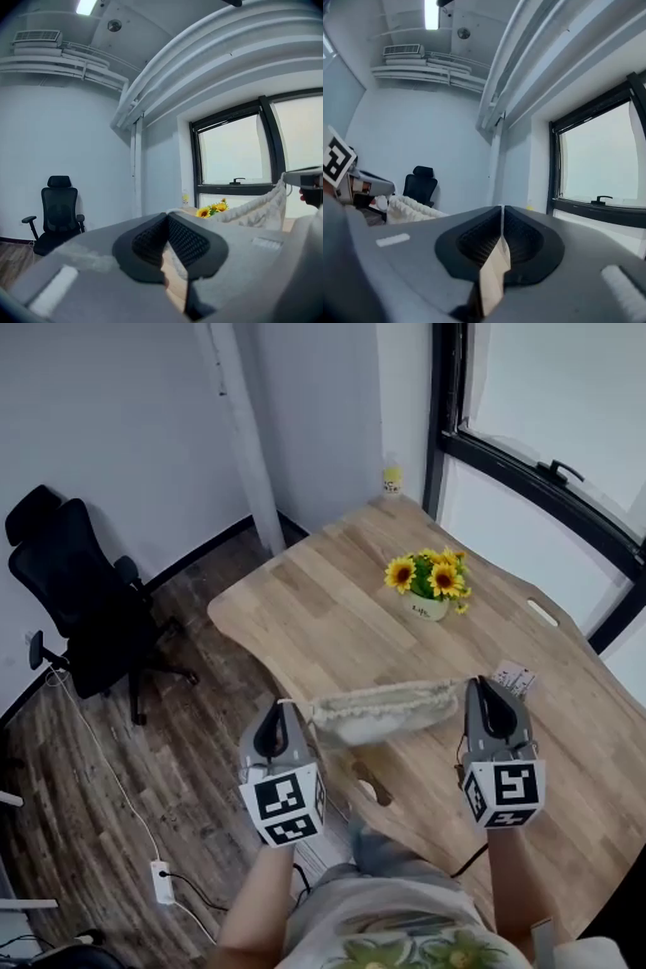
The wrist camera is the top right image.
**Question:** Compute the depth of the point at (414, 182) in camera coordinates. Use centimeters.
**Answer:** The camera is 151.3 cm from the point at (414, 182).

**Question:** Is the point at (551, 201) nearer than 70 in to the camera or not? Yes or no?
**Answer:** Yes

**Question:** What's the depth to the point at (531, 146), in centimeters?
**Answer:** 91.6 cm, roughly.

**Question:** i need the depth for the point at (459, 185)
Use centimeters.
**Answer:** Its depth is about 180.6 cm.

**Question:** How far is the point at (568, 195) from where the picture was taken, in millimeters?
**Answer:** Depth: 749 mm.

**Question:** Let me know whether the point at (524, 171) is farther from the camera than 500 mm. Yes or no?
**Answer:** Yes

